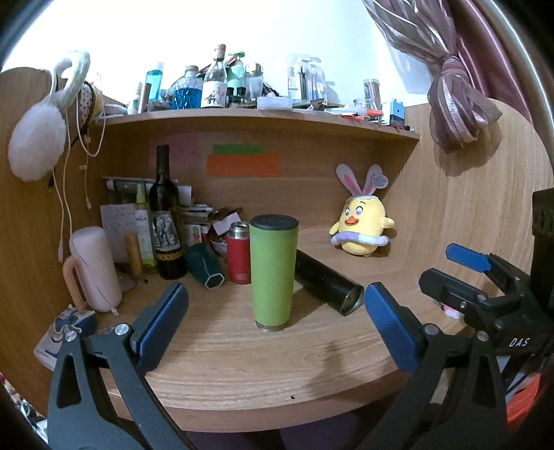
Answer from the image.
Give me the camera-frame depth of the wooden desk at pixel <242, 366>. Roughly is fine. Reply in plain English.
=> The depth is 24 cm.
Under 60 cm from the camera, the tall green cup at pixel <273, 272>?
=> yes
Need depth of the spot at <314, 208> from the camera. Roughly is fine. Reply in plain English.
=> It's 67 cm away.
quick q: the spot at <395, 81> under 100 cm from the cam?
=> yes
